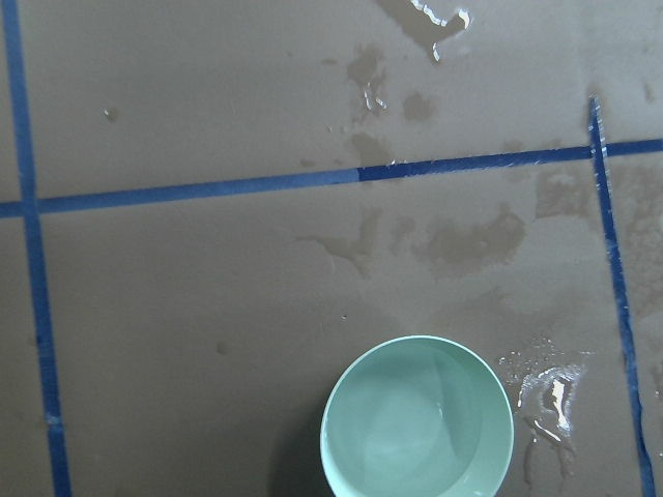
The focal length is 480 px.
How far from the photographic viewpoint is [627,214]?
36.5cm

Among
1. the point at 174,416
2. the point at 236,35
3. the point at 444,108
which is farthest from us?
the point at 444,108

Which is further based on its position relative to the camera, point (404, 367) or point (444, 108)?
point (444, 108)

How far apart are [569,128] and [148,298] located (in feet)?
1.061

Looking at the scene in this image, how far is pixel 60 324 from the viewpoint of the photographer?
29.6cm

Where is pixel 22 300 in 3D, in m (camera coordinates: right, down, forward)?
(-0.189, 0.030, 0.293)

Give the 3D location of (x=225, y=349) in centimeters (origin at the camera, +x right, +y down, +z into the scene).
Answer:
(-6.9, 6.3, 31.1)

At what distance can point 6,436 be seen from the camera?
286mm

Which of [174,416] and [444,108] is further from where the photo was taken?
[444,108]

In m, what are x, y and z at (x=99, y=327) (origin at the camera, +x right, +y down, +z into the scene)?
(-0.144, 0.048, 0.299)

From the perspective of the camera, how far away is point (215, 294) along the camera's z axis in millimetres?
312

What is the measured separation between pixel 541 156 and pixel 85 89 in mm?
318

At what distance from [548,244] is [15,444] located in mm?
375

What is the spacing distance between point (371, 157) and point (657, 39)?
0.841ft

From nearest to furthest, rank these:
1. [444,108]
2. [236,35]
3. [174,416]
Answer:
[174,416], [236,35], [444,108]

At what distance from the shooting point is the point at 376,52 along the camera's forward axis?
0.340 m

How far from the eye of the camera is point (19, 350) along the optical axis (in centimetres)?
29.1

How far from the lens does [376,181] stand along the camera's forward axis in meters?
0.335

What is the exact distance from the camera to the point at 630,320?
0.360m

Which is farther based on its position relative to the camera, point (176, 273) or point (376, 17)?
point (376, 17)

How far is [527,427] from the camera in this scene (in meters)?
0.341

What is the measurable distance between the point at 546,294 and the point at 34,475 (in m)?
0.355

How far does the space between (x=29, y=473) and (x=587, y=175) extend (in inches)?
16.77
